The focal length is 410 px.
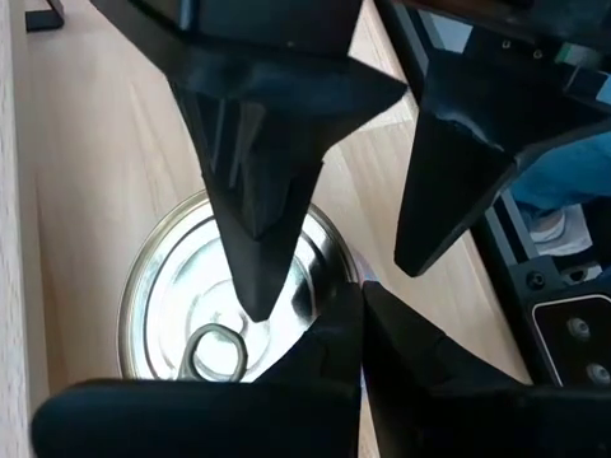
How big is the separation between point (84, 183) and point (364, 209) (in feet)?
0.422

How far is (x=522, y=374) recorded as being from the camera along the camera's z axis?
18.1 centimetres

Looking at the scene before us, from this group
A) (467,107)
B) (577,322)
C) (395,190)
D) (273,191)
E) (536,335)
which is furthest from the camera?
(395,190)

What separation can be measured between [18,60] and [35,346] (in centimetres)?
10.7

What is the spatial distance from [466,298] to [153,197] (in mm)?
150

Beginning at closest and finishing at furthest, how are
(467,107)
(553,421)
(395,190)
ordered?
(553,421), (467,107), (395,190)

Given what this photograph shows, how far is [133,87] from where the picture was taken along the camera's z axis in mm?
204

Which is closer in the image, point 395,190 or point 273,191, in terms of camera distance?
point 273,191

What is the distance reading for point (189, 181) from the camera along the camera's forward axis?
0.632ft

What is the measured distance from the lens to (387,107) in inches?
2.64

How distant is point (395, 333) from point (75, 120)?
0.187 meters

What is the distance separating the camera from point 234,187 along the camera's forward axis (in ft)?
0.272

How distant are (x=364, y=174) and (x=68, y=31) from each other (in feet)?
0.545

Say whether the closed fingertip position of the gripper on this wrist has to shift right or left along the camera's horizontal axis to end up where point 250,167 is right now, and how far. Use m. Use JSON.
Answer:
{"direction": "left", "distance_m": 0.022}

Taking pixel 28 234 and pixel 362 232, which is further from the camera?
pixel 362 232

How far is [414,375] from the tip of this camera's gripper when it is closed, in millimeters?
49

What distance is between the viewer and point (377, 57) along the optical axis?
227 millimetres

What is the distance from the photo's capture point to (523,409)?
34 millimetres

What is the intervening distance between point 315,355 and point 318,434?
0.031 m

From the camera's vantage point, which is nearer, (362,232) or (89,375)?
(89,375)

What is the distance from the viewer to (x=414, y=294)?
18.5cm

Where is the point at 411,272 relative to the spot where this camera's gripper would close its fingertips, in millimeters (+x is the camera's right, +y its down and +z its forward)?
(28, -3, 47)

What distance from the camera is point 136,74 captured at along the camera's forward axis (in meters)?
0.207

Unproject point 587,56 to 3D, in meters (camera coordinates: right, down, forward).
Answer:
(0.077, -0.047, 0.111)

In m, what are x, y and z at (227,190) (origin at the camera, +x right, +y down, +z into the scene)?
(-0.016, -0.008, 0.085)

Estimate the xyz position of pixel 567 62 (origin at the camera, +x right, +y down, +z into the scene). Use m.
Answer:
(0.073, -0.047, 0.113)

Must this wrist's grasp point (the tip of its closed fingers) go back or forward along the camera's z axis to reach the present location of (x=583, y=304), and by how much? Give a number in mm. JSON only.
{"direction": "forward", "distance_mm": 42}
